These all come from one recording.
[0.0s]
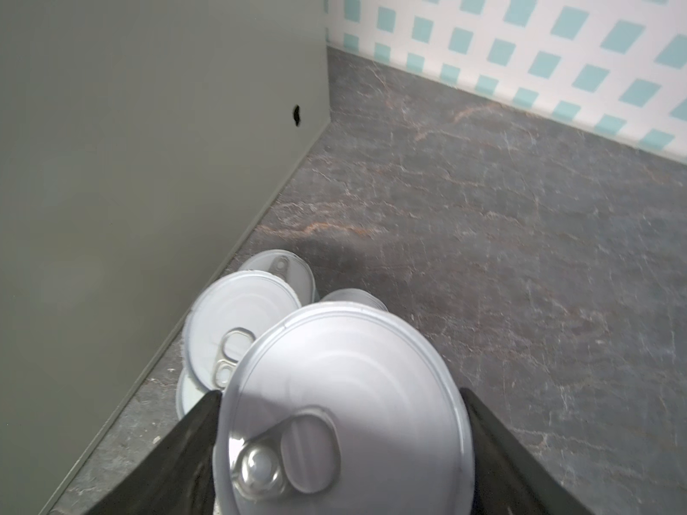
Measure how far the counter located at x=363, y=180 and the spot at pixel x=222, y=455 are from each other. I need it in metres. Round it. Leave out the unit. 0.33
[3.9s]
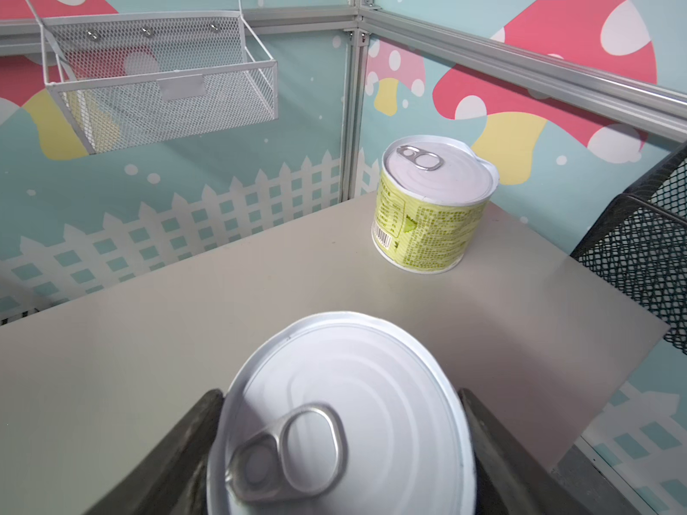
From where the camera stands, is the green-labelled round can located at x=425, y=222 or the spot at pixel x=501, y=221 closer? green-labelled round can located at x=425, y=222
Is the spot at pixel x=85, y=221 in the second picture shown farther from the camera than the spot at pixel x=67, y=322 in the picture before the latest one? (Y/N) Y
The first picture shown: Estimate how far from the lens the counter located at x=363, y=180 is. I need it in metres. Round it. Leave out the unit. 0.37
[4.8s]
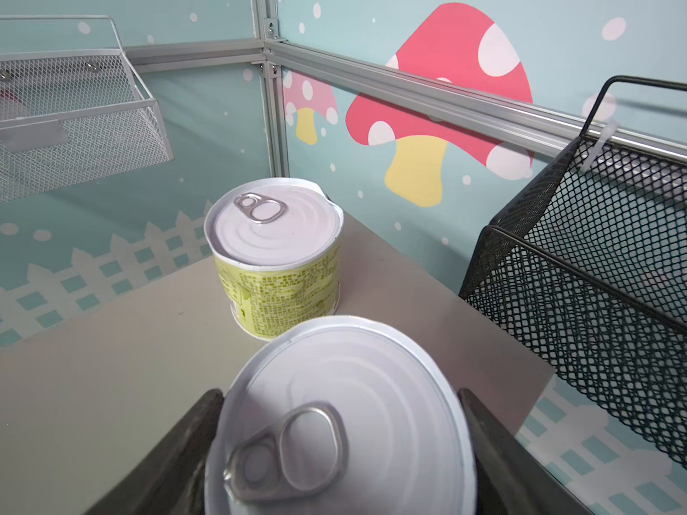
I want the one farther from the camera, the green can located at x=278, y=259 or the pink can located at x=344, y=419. green can
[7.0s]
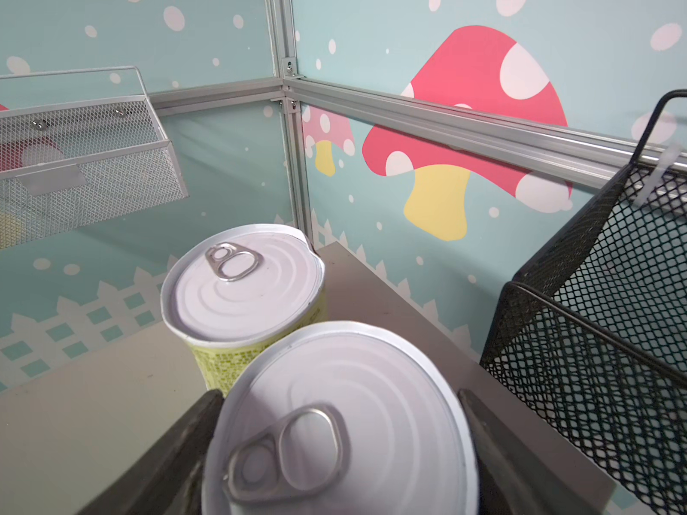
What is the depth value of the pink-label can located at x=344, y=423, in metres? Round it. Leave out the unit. 0.09
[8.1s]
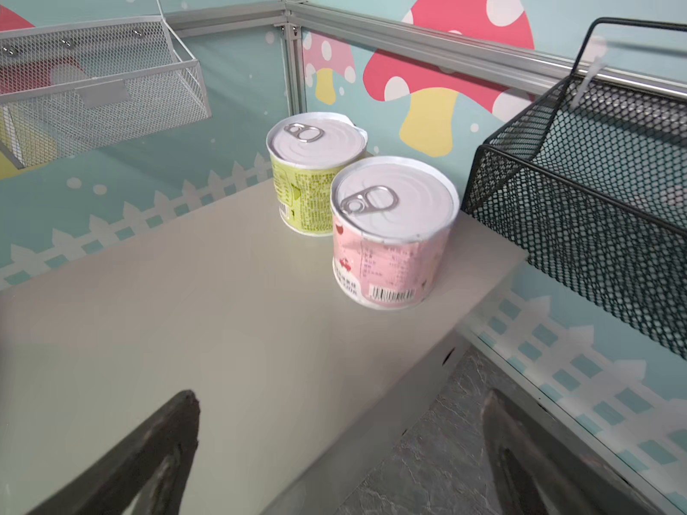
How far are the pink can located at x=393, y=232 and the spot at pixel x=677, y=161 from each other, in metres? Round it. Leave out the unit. 0.30
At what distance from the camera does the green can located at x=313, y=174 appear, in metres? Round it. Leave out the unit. 0.19
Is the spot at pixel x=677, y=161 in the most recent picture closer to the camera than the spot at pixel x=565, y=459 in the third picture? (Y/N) Y
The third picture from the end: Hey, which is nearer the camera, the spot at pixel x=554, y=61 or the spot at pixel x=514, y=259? spot at pixel x=514, y=259
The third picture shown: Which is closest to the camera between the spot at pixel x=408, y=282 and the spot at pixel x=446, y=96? spot at pixel x=408, y=282
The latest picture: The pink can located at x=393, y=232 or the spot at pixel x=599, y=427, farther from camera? spot at pixel x=599, y=427
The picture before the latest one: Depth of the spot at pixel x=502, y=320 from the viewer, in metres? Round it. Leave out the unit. 0.16
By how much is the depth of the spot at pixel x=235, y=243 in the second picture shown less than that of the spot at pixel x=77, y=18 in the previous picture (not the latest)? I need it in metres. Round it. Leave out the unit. 0.14
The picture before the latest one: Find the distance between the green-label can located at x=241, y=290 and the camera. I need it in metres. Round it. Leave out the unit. 0.13
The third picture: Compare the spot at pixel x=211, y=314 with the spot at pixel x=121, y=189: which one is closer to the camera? spot at pixel x=211, y=314
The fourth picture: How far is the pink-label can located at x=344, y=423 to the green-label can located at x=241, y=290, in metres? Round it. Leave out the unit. 0.07
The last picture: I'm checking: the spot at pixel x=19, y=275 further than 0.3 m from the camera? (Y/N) Y
